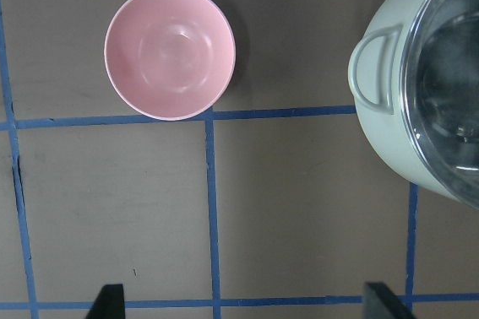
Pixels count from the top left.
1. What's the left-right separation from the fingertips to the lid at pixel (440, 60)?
22.7 centimeters to the right
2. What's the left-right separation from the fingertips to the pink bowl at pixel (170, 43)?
5.8 centimeters to the left
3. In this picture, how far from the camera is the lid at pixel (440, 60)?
40.7 centimeters
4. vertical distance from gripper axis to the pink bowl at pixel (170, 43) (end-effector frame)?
15.0 centimeters up
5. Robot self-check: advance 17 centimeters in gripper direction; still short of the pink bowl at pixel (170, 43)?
yes
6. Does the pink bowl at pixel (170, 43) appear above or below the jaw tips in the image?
above
